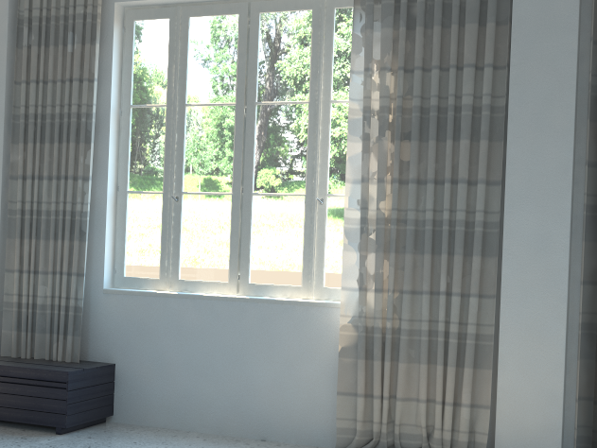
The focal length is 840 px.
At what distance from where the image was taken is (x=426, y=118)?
16.6 ft

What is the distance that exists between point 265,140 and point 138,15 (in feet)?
4.41

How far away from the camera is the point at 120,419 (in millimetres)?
5840

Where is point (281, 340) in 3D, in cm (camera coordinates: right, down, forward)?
(-11, 75, 540)

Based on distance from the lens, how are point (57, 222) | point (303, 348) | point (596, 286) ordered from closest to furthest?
point (596, 286) < point (303, 348) < point (57, 222)

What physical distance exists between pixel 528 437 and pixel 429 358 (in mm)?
730

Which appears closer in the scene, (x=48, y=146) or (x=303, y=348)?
(x=303, y=348)

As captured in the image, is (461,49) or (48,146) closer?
(461,49)

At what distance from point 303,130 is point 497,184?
136 centimetres

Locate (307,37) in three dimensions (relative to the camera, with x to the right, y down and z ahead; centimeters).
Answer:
(6, -122, 555)

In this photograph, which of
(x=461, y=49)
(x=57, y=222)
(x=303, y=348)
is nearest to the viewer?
(x=461, y=49)

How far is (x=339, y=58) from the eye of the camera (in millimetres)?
5452

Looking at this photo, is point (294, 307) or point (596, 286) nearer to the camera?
point (596, 286)

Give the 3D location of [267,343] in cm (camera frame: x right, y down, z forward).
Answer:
(-20, 78, 544)

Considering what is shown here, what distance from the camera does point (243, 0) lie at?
227 inches

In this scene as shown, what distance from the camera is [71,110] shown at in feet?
19.8

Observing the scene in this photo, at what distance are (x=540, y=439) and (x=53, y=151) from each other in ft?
12.6

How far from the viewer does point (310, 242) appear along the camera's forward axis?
5.46 metres

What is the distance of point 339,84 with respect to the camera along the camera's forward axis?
17.9 ft

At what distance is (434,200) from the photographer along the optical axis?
4991mm

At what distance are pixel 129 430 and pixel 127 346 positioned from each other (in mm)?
581

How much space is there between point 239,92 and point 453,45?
1.52 metres

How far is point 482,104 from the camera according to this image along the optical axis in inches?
192
